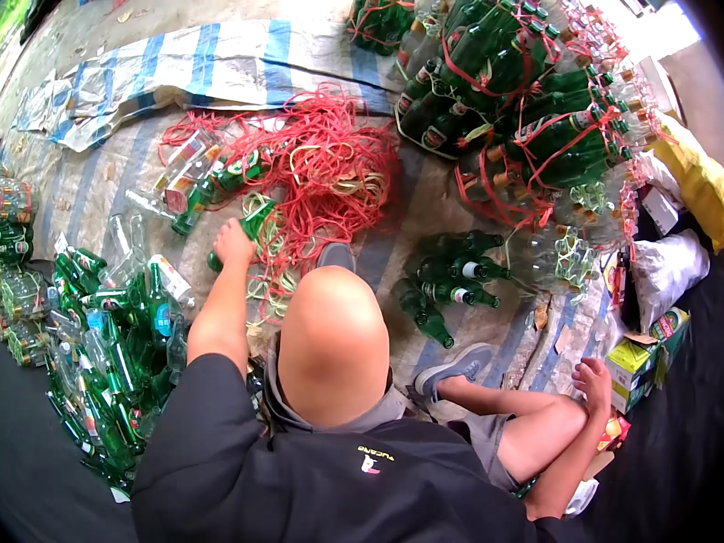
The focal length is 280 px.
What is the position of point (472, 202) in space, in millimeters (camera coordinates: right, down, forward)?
(317, -192, 735)

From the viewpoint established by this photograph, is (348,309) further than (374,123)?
No

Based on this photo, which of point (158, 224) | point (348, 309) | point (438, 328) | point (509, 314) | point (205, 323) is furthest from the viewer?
point (509, 314)

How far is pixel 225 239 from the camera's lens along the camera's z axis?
607mm

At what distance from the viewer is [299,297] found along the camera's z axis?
0.911ft

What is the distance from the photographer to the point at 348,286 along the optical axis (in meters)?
0.272

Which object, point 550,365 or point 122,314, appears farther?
point 550,365

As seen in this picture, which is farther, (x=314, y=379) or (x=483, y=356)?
(x=483, y=356)

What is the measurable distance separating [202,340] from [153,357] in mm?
583

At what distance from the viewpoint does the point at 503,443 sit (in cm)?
42.4

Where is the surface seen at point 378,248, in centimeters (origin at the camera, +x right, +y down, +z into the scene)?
(4.8, -6.7, 79.2)

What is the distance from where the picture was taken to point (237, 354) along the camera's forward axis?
36.5cm

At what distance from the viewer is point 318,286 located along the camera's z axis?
268 millimetres

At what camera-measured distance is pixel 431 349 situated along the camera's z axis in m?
0.829

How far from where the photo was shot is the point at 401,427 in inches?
13.14

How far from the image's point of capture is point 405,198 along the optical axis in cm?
76.9

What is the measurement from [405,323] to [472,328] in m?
0.235

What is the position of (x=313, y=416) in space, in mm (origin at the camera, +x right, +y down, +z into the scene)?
(-54, 170, 291)

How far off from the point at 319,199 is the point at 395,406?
1.799ft

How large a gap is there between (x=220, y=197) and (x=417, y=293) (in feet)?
1.985

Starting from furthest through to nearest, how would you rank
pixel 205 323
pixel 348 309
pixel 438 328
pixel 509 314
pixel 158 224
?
pixel 509 314 → pixel 158 224 → pixel 438 328 → pixel 205 323 → pixel 348 309

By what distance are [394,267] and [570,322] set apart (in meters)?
0.777

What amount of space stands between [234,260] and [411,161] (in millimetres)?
546
